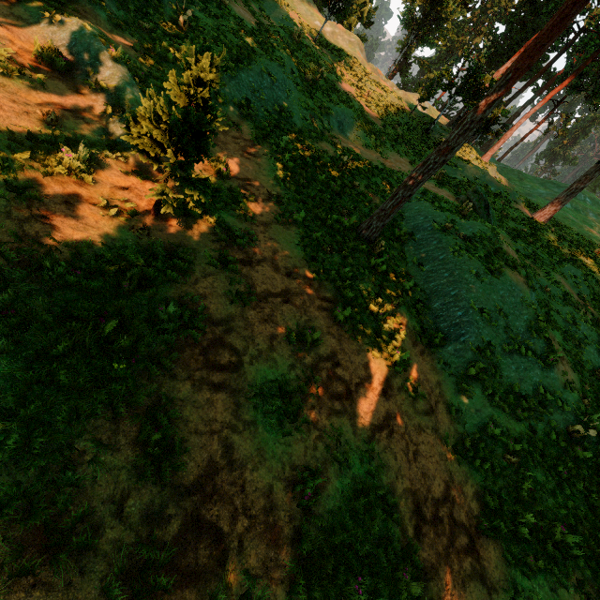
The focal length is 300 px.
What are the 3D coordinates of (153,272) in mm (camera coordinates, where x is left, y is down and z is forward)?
(2950, -556, 6031)

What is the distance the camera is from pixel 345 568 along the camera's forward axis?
500 centimetres

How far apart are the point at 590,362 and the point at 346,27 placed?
48826 mm

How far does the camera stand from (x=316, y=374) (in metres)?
7.21

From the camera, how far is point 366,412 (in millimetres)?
7453

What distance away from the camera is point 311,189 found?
1216 cm

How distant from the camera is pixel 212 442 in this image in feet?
16.4

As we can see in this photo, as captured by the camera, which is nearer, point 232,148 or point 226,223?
point 226,223

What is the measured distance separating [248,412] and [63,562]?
9.80ft

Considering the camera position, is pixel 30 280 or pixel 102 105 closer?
pixel 30 280

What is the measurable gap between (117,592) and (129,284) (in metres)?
4.43

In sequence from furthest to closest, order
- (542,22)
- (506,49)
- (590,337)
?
(506,49) → (542,22) → (590,337)

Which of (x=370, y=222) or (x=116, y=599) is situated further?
(x=370, y=222)

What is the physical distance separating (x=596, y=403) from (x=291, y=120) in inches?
707

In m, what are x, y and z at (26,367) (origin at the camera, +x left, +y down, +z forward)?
(3.70, 0.92, 4.06)

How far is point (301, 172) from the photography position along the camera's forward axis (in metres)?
12.4

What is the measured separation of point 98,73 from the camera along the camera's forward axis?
8047 mm

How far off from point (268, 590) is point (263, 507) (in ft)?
3.23

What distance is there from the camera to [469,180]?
25.1 metres

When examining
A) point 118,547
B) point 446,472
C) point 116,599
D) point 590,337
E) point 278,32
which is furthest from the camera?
point 278,32

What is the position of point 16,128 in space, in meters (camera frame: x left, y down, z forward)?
(5.68, -3.42, 6.00)

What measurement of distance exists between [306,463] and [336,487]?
30.8 inches

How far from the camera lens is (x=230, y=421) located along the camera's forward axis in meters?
5.37
